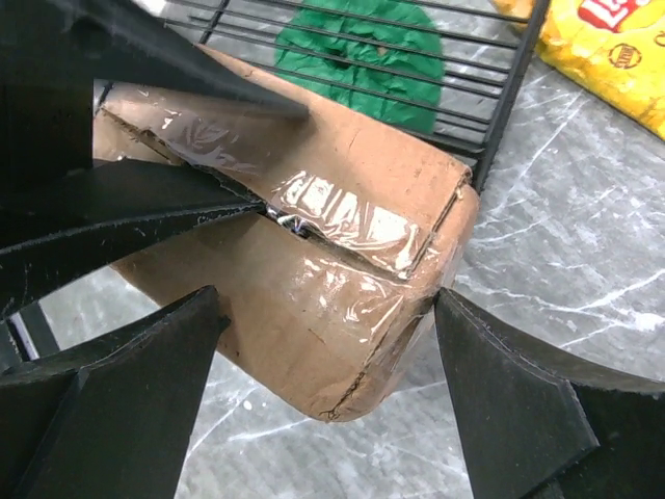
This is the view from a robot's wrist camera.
1. Euclidean distance, fingertips → the green bag seen at (409, 116) (m)? Answer in a sentence.
The Euclidean distance from the gripper fingertips to the green bag seen at (409, 116) is 0.159 meters.
2. Sideways, where's the yellow bag seen at (606, 44) compared to the fingertips (m)? Answer in a sentence.
I need to move sideways to line up with the yellow bag seen at (606, 44), and the move is 0.229 meters right.
3. how far forward must the claw go to be level with the yellow bag seen at (606, 44)
[m] Answer in a sentence.
Along the tool axis, the yellow bag seen at (606, 44) sits beyond the tool tip by 0.273 meters.
